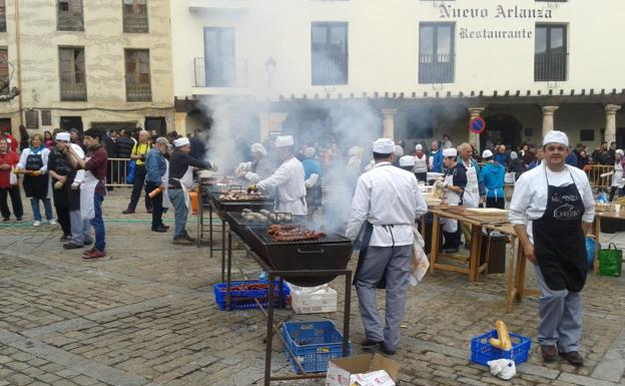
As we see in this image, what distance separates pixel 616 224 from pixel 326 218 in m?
5.32

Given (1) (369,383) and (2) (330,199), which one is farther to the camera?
(2) (330,199)

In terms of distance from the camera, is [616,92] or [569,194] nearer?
[569,194]

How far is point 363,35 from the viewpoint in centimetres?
2091

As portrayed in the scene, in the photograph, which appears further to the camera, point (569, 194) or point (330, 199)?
point (330, 199)

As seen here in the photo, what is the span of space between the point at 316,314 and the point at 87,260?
13.2 feet

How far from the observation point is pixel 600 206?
25.2 ft

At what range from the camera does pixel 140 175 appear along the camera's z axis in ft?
40.1

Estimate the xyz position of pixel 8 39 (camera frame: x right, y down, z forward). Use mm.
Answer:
(-12615, -6360, 22625)

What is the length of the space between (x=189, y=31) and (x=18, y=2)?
27.7ft

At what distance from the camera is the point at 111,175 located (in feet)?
53.4

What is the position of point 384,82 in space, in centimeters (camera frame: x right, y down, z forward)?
(278, -427, 2114)

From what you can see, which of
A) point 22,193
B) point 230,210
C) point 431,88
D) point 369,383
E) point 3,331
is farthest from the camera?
point 431,88

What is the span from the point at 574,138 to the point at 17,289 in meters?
23.7

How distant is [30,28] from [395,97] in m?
15.3

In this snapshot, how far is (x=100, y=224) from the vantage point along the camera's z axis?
7902mm

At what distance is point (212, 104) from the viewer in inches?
712

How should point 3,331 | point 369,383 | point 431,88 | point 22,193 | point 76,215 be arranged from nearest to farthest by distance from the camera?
point 369,383 → point 3,331 → point 76,215 → point 22,193 → point 431,88

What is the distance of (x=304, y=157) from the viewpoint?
10016 mm

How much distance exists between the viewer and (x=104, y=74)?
75.7 ft

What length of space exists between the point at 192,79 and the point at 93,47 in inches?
234

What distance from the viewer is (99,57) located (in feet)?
75.7

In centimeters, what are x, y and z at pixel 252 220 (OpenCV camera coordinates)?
(-60, 27, 551)
